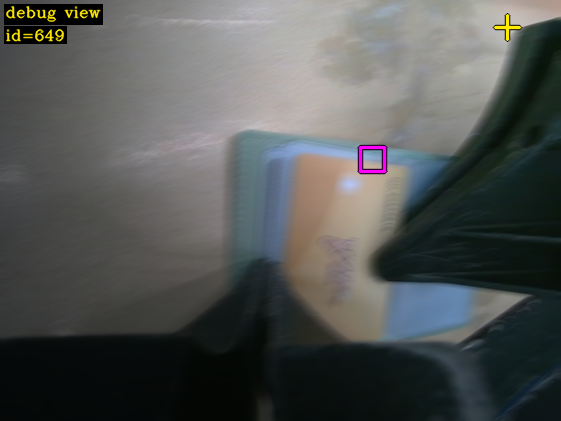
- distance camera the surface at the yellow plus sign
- Approximately 23.1 centimeters
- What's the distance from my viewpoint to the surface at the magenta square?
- Approximately 15.4 centimeters
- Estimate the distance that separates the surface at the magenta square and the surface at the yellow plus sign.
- Approximately 17.0 centimeters
